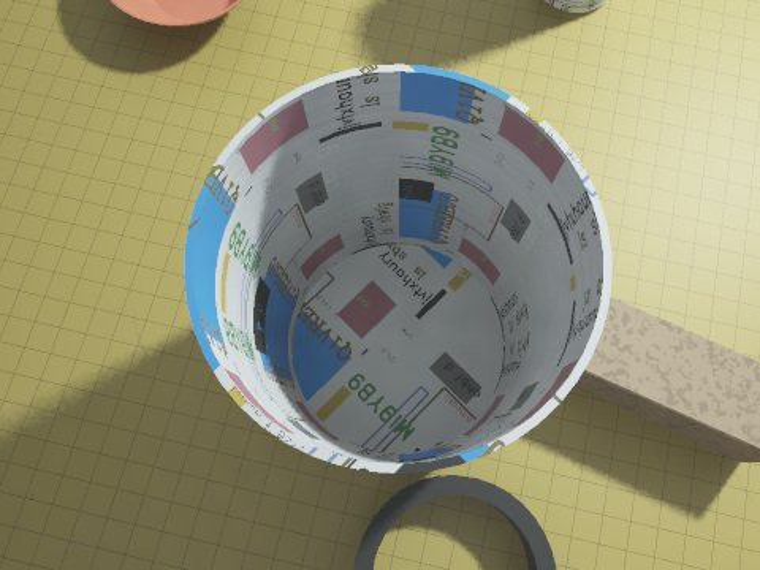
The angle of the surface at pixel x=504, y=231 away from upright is 2°.
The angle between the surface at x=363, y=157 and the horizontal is 89°.
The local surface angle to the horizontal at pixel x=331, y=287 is 0°.
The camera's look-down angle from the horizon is 75°.
